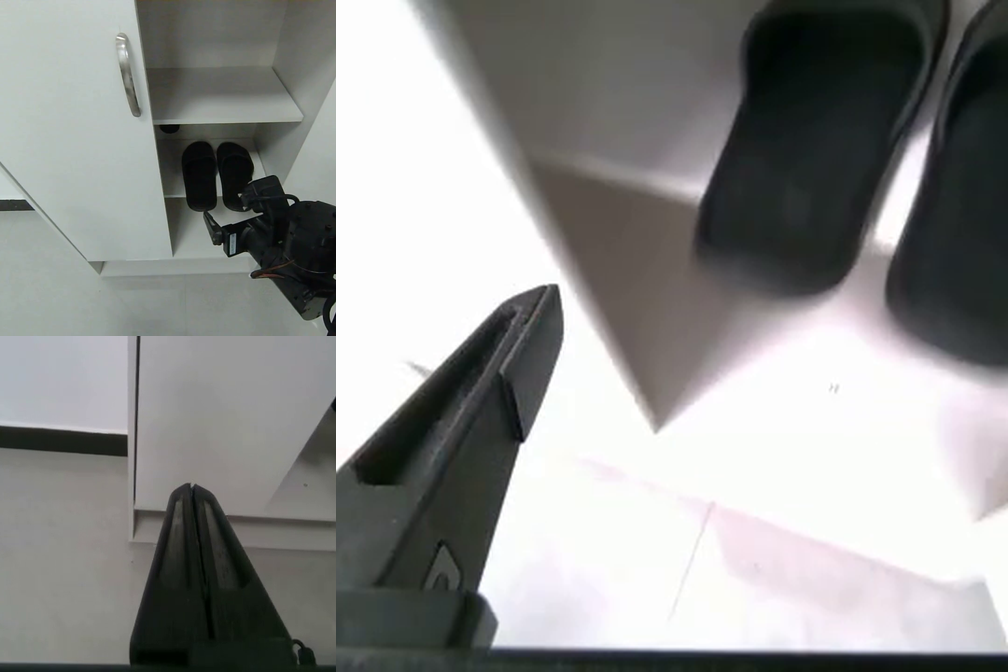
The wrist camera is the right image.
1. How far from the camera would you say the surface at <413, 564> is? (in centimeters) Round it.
About 8 cm from the camera.
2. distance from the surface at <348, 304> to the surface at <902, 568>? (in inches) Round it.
That's roughly 21 in.
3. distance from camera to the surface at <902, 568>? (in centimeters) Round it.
It's about 57 cm away.
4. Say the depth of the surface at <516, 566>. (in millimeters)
The camera is 636 mm from the surface at <516, 566>.
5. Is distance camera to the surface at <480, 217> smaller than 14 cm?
No.
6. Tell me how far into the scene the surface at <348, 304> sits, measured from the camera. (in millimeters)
The depth is 512 mm.
